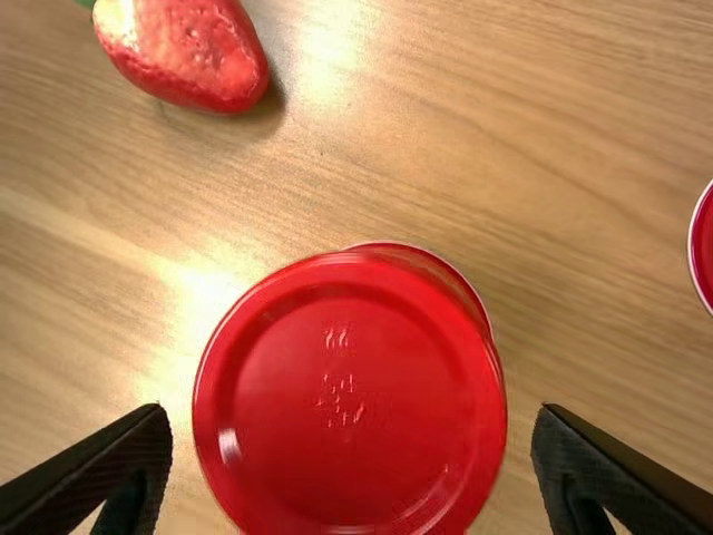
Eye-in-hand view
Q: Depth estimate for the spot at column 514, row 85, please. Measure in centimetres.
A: 19.5 centimetres
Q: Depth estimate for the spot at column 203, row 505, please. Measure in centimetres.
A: 20.2 centimetres
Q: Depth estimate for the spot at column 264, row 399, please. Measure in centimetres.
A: 8.7 centimetres
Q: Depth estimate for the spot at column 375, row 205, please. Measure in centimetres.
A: 20.1 centimetres
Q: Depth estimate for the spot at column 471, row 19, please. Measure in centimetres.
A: 20.0 centimetres
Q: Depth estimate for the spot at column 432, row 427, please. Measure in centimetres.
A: 8.2 centimetres
